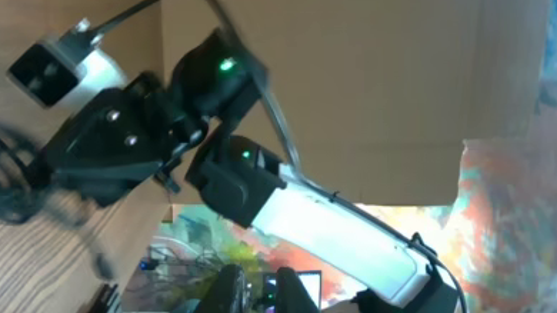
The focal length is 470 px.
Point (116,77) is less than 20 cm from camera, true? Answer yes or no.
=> no
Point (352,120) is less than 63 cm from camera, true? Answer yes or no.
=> no
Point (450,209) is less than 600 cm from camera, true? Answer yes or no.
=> yes
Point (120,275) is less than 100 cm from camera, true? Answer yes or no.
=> yes
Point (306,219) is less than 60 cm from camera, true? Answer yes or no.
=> yes
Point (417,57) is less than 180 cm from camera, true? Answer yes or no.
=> yes
